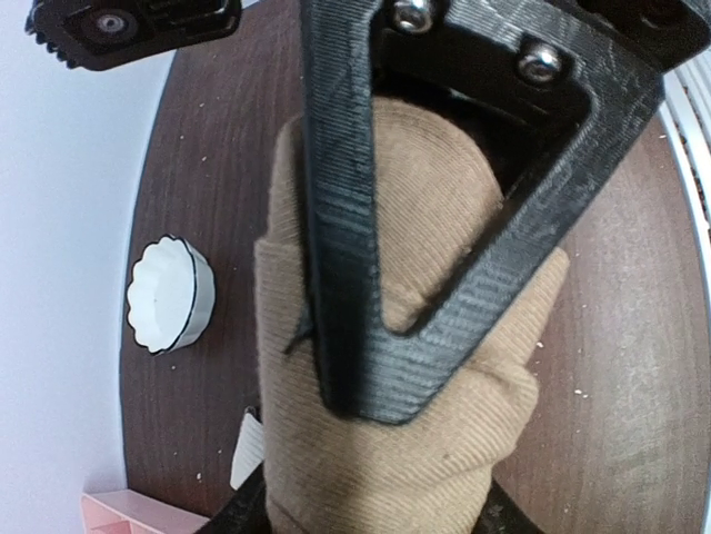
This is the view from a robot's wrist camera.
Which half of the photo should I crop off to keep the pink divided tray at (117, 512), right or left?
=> right
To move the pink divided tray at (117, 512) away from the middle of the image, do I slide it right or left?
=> left
